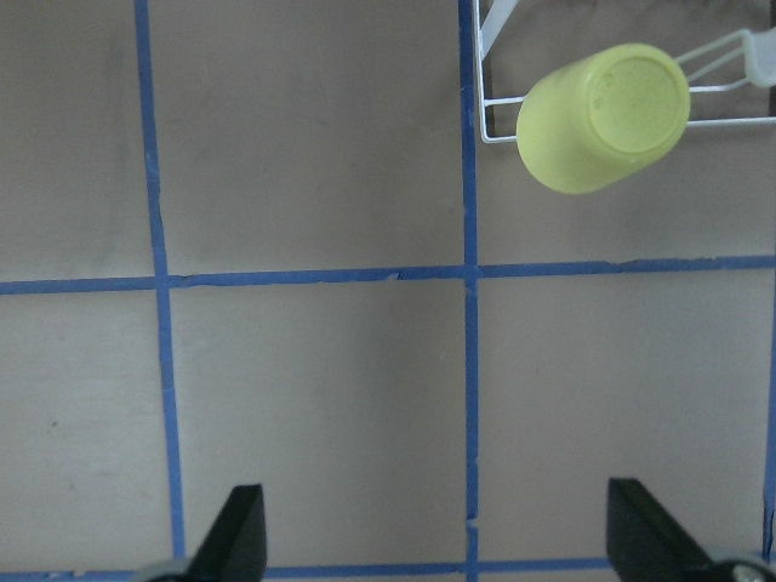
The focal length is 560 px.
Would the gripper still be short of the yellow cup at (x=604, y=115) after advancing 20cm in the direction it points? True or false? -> false
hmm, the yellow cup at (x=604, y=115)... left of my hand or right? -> right
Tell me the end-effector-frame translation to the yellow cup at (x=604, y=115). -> right by 8.8cm, up by 12.8cm, forward by 12.0cm
